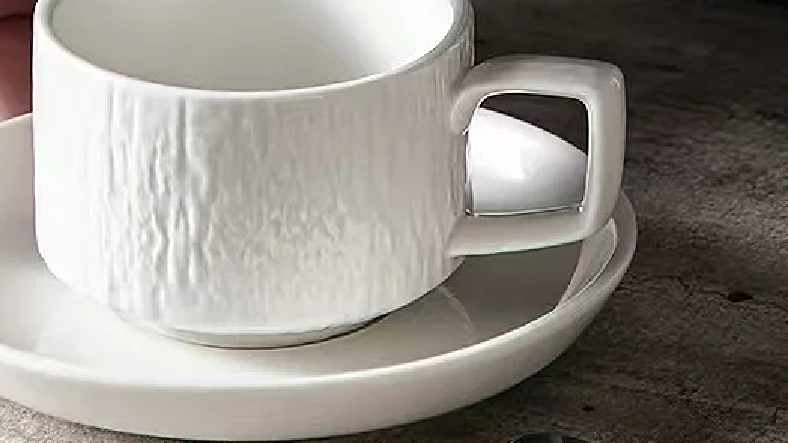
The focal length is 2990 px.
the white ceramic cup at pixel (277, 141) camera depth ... 55.4 cm
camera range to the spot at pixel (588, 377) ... 59.2 cm
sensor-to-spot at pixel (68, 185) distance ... 57.5 cm
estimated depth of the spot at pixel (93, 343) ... 59.3 cm
